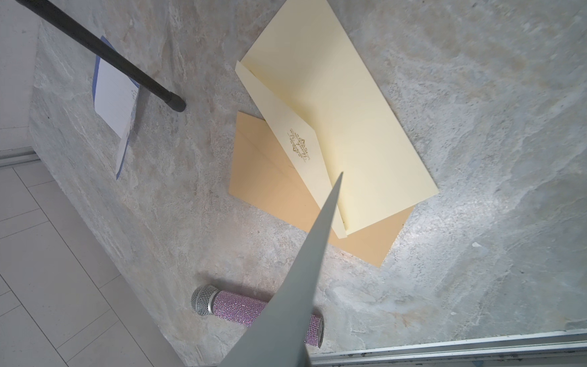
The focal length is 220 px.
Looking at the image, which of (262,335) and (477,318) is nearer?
(262,335)

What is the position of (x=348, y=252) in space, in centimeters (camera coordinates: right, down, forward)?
(6.7, 8.2, 28.3)

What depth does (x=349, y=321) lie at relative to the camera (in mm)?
316

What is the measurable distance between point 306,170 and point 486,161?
16.2cm

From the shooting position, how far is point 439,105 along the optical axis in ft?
0.668

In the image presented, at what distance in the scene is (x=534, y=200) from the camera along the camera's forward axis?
0.653ft

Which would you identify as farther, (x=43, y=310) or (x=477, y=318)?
(x=43, y=310)

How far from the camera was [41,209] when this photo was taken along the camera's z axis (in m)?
0.548

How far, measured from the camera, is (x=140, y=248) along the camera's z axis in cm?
49.2

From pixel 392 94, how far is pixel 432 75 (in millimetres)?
31

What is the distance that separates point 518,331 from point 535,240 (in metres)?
0.097

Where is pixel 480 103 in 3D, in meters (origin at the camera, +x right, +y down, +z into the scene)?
(0.149, -0.059, 0.193)

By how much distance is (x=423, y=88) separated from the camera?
204 mm

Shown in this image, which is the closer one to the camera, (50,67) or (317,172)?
(317,172)

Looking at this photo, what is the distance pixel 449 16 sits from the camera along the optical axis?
18.5cm

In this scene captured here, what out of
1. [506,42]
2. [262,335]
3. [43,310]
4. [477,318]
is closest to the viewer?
[262,335]

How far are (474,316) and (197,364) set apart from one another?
63.9cm

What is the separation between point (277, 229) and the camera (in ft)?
1.033

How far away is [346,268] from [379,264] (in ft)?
0.134

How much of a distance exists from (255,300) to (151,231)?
266 mm

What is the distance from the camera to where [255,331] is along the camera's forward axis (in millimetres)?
75

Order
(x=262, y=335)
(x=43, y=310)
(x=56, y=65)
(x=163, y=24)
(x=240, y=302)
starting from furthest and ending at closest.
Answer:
(x=43, y=310) > (x=56, y=65) > (x=240, y=302) > (x=163, y=24) > (x=262, y=335)

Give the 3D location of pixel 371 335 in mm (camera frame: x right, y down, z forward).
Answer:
(106, 196, 308)
